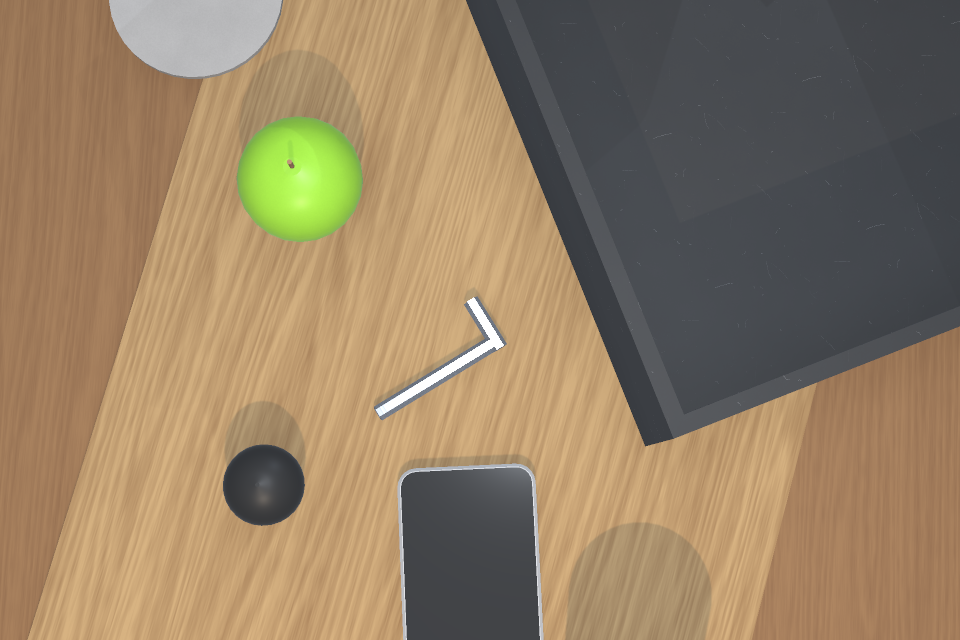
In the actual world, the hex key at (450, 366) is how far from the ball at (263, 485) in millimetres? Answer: about 120mm
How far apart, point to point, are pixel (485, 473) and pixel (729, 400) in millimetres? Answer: about 162mm
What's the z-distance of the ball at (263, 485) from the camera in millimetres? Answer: about 725mm
